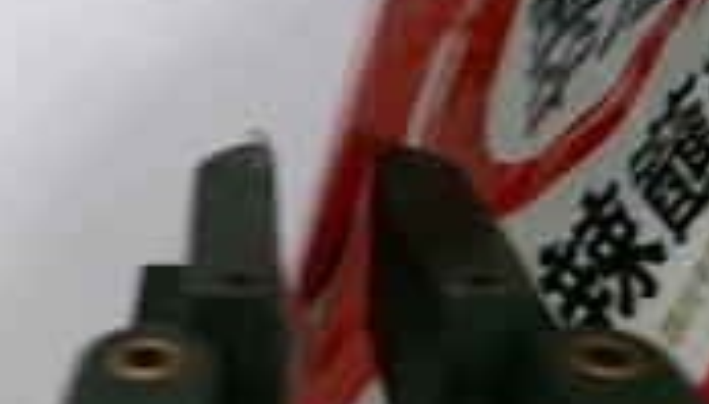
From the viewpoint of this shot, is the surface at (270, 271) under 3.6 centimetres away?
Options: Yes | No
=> No
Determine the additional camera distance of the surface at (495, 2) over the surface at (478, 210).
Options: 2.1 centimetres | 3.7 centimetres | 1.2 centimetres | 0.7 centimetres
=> 3.7 centimetres
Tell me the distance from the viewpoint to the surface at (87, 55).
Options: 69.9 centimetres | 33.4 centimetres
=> 33.4 centimetres
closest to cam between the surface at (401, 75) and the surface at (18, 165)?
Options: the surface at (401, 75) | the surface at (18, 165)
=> the surface at (401, 75)
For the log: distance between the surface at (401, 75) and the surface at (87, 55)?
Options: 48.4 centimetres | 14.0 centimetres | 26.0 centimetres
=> 26.0 centimetres
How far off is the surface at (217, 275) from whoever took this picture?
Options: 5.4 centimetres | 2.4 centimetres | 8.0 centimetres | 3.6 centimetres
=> 8.0 centimetres
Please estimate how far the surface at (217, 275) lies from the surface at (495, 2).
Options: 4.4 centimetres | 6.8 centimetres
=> 6.8 centimetres
